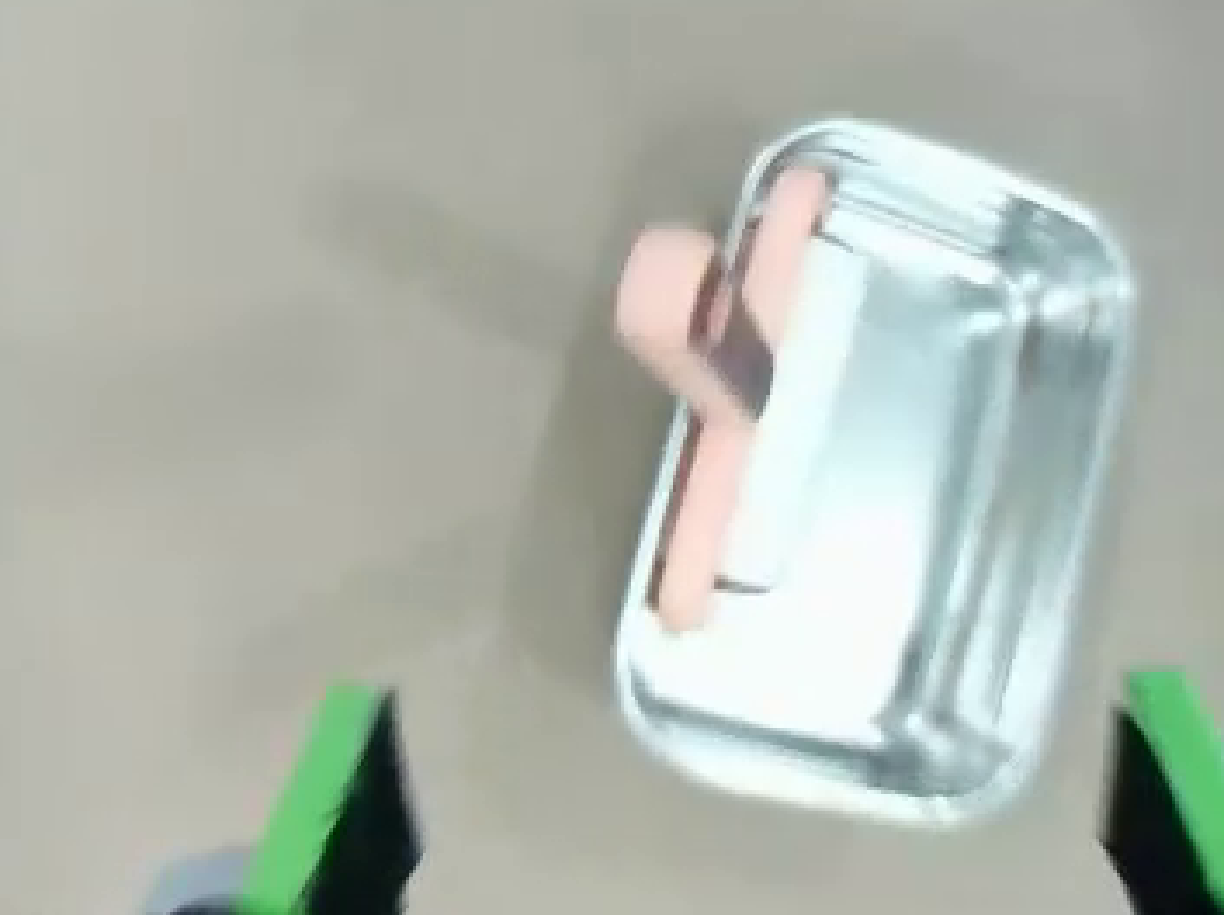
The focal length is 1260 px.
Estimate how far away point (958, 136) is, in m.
0.426
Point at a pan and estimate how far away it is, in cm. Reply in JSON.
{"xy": [934, 514], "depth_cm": 40.8}
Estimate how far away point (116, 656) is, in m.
0.339
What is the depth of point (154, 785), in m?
0.337
